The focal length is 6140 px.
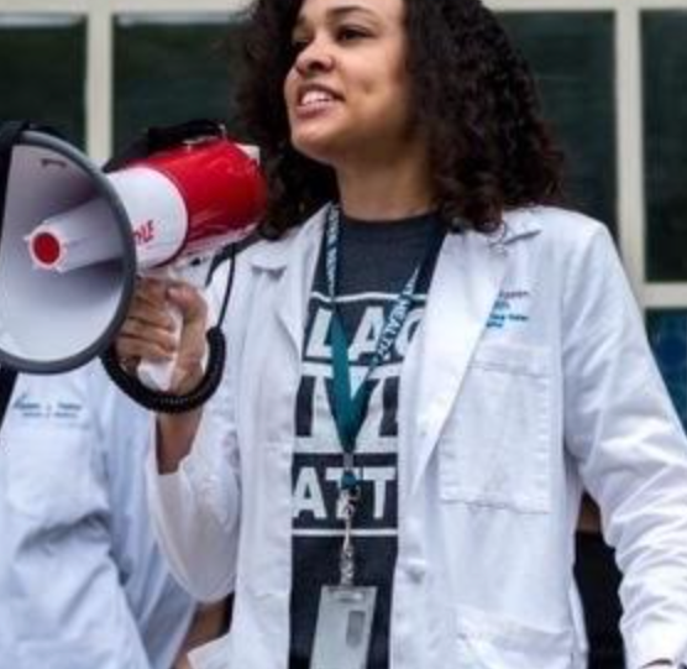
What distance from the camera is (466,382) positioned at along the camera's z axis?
8.45m

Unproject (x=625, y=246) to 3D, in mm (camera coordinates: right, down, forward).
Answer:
(633, -197, 13748)

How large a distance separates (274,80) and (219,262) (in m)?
0.32

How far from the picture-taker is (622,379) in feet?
28.1

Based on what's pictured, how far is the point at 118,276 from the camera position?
27.8 ft

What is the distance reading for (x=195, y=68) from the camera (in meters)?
13.9

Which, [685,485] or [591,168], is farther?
[591,168]

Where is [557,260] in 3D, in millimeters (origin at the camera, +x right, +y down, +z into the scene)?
(303, -105, 8663)

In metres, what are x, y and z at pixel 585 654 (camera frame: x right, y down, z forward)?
(0.37, 0.49, 9.37)

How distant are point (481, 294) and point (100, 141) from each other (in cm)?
523

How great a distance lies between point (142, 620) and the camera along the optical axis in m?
11.7

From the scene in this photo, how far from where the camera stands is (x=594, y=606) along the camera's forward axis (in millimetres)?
11326

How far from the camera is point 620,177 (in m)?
13.8

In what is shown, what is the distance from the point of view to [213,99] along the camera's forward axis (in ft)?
45.5

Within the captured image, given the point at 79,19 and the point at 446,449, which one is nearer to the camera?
the point at 446,449

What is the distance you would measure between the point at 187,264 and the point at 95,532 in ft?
9.39

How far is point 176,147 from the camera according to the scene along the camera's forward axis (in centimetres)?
857

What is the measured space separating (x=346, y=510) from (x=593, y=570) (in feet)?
9.92

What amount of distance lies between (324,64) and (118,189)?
68cm

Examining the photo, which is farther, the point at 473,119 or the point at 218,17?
the point at 218,17

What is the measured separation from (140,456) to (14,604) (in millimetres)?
521
